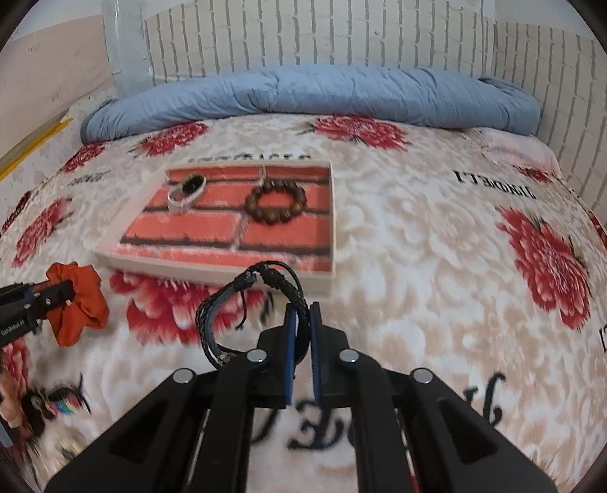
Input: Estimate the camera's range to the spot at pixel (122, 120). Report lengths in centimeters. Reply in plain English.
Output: In camera coordinates, the spot at pixel (122, 120) has a depth of 68.6 cm.
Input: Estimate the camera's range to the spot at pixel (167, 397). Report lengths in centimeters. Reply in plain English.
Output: In camera coordinates, the spot at pixel (167, 397) has a depth of 5.0 cm.
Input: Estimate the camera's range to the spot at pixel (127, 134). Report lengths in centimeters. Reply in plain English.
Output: In camera coordinates, the spot at pixel (127, 134) has a depth of 72.9 cm.
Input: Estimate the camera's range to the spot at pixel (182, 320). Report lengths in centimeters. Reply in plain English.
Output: In camera coordinates, the spot at pixel (182, 320) has a depth of 22.3 cm.
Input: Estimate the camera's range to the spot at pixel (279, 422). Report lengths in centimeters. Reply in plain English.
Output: In camera coordinates, the spot at pixel (279, 422) has a depth of 15.8 cm.
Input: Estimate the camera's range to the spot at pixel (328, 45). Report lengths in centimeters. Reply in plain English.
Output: In camera coordinates, the spot at pixel (328, 45) has a depth of 81.2 cm.
